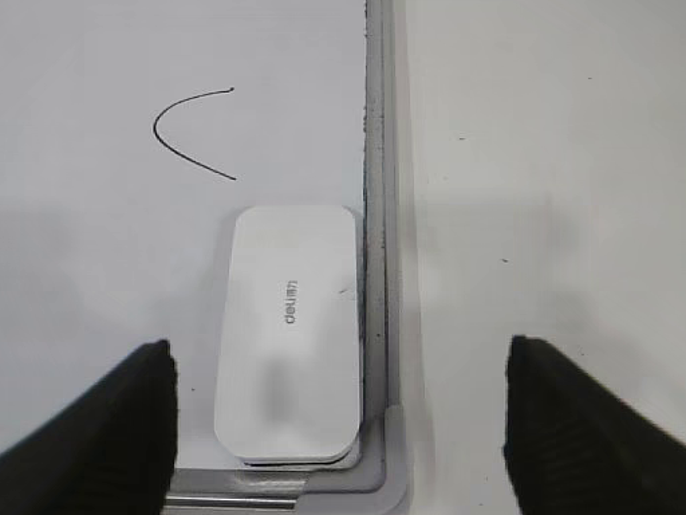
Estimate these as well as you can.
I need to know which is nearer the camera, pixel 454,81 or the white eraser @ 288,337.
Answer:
the white eraser @ 288,337
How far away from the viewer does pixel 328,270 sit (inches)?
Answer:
11.9 in
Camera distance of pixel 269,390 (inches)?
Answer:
10.6 in
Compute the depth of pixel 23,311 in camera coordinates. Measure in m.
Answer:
0.327 m
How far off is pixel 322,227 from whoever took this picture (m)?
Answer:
0.322 m
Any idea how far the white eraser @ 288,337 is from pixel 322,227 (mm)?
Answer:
65 mm
